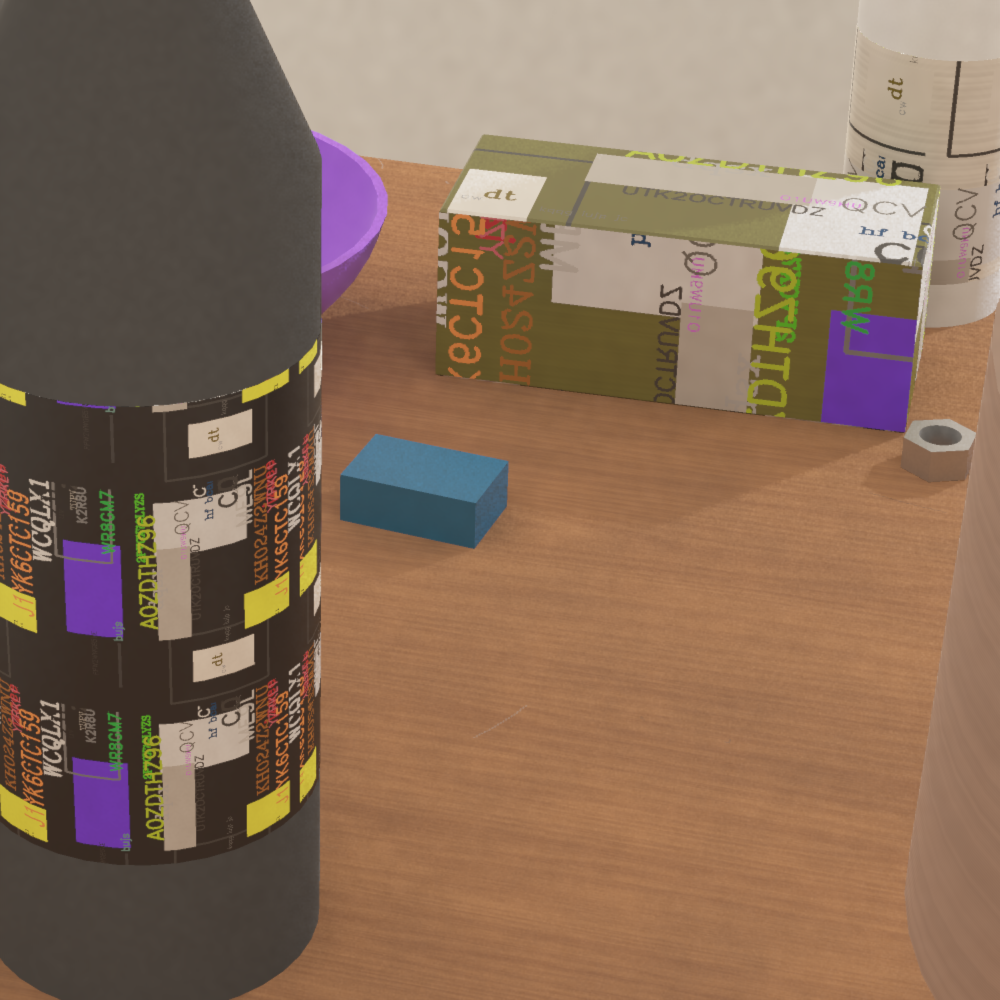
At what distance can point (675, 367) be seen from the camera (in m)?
0.93

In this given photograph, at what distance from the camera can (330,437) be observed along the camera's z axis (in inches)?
35.85

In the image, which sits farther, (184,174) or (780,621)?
(780,621)

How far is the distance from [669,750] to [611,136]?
64.8cm

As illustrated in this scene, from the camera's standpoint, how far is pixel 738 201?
0.93m

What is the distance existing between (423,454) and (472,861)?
17.4 centimetres

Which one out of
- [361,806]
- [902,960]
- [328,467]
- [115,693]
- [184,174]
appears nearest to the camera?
[184,174]

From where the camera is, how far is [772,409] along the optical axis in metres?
0.93

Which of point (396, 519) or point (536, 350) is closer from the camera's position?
point (396, 519)

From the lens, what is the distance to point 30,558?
0.63 metres

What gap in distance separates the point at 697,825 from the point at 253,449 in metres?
0.18

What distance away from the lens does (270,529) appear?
0.63 metres

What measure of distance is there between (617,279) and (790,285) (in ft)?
0.17

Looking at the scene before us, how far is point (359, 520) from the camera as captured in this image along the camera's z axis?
0.87m

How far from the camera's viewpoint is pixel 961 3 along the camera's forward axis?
0.94 meters

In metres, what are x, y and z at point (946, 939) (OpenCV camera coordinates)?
(0.056, 0.055, 0.389)

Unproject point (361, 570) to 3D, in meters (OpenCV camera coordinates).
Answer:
(-0.038, 0.019, 0.845)
